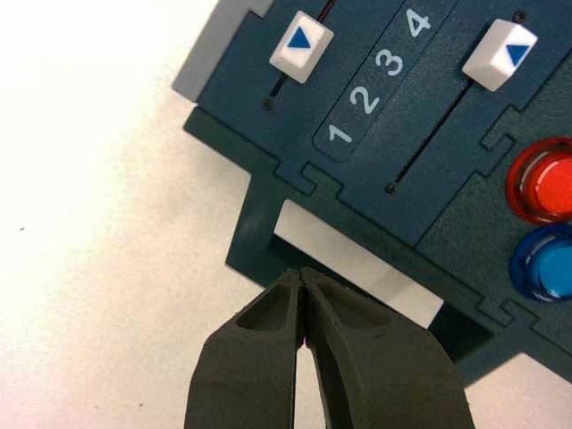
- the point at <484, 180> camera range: 15.0 cm.
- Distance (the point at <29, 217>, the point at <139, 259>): 7.5 cm.
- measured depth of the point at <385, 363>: 7.4 cm.
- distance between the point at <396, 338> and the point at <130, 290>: 21.9 cm.
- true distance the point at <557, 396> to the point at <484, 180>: 22.8 cm.
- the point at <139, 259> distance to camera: 25.2 cm.
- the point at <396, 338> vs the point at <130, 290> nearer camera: The point at <396, 338>.
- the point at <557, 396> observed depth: 28.0 cm.
